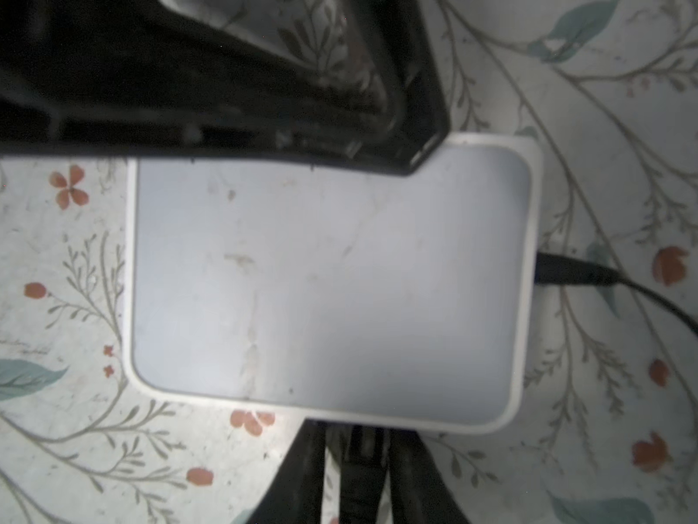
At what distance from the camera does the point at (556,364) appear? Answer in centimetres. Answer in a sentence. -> The distance from the camera to the point at (556,364) is 9.2 cm.
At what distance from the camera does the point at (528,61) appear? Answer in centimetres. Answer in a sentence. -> The distance from the camera to the point at (528,61) is 8.7 cm.
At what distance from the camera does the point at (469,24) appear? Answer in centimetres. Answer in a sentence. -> The distance from the camera to the point at (469,24) is 8.8 cm.
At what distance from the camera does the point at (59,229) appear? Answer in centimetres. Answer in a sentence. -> The distance from the camera to the point at (59,229) is 10.3 cm.
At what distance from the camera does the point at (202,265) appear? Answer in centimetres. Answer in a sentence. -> The distance from the camera to the point at (202,265) is 7.8 cm.
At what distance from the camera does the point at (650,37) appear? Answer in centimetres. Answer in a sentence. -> The distance from the camera to the point at (650,37) is 8.4 cm.
